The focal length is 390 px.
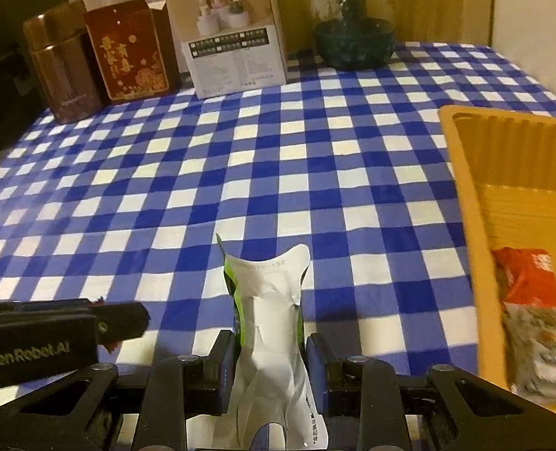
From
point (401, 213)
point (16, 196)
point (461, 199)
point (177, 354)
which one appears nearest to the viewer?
point (461, 199)

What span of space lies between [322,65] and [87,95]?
0.376 m

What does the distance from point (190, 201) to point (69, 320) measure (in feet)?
0.863

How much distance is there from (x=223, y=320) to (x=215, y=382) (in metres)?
0.173

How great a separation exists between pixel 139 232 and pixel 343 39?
1.264 feet

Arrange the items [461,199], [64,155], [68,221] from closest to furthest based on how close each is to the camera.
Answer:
[461,199]
[68,221]
[64,155]

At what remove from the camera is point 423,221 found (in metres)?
0.301

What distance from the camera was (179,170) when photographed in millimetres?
412

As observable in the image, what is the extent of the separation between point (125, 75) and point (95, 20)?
0.104 meters

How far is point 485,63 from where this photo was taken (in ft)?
1.770

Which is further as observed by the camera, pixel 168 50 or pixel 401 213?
pixel 168 50

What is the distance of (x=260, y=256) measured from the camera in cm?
29.9

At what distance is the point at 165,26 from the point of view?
53.7 centimetres

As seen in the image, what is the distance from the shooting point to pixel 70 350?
109 mm

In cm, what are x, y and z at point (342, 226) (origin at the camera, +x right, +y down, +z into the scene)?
(5.1, 0.1, 31.1)

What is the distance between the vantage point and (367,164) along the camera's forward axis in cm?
36.7

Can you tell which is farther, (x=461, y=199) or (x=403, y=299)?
(x=403, y=299)

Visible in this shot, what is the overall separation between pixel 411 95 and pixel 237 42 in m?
0.241

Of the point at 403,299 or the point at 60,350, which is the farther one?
the point at 403,299

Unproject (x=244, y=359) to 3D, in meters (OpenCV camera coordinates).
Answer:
(-0.012, 0.046, 0.131)

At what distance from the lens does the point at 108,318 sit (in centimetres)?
14.3

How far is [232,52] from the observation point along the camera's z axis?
50.1 cm

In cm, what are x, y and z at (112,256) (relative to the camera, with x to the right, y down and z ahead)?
(-14.4, 2.6, 32.2)
